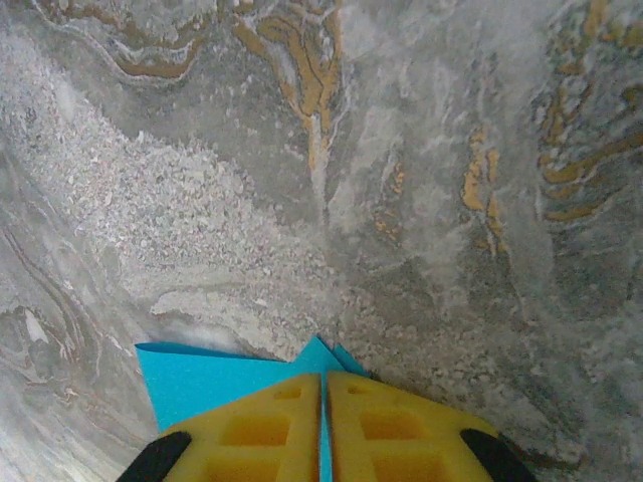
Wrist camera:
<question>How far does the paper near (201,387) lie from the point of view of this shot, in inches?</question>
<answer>4.8in</answer>
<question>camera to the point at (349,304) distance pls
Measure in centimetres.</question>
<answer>8.6cm</answer>
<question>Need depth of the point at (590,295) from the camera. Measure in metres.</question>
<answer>0.060m</answer>
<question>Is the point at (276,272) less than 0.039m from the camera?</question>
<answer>no</answer>
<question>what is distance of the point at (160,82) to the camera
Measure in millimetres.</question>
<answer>100mm</answer>
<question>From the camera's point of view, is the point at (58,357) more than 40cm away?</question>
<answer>no</answer>
